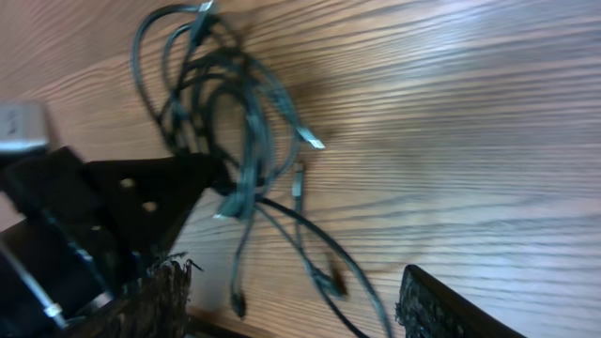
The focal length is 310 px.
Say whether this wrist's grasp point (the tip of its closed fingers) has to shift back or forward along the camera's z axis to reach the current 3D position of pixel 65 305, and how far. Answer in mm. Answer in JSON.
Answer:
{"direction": "forward", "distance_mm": 48}

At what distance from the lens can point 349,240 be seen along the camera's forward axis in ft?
0.845

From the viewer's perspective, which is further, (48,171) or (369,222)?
(369,222)

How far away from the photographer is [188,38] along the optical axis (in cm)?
27.3

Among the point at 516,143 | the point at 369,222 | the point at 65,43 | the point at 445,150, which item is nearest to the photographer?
the point at 516,143

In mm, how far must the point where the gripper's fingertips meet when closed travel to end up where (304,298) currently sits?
237

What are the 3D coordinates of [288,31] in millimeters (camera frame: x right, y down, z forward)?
(-7, -99, 222)

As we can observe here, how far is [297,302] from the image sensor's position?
319 millimetres

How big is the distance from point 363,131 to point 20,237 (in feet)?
0.666

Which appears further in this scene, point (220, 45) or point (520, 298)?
point (220, 45)

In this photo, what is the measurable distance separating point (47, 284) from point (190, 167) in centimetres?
10.3

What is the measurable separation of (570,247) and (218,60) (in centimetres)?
28.1

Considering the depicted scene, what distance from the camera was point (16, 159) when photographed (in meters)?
0.172

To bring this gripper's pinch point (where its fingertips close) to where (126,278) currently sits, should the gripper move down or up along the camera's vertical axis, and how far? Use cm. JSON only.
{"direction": "down", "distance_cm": 2.3}

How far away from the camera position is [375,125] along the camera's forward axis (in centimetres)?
21.3

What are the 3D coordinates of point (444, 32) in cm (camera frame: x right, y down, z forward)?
(8.4, -7.8, 17.4)

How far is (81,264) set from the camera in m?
0.146

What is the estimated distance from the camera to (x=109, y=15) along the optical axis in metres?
0.318

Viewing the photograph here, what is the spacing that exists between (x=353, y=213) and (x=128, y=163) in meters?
0.166

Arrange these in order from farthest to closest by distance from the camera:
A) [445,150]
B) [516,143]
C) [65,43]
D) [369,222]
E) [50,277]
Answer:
1. [65,43]
2. [369,222]
3. [445,150]
4. [516,143]
5. [50,277]

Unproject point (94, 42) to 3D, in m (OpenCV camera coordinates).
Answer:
(-0.234, -0.143, 0.347)

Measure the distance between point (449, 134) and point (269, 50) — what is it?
0.143 metres

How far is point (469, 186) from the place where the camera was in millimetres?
195

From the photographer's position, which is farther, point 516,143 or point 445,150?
point 445,150

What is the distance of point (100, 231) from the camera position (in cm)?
15.0

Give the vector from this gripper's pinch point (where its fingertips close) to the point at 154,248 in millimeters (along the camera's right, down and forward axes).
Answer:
(-78, 9, 71)

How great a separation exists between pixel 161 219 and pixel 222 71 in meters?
0.144
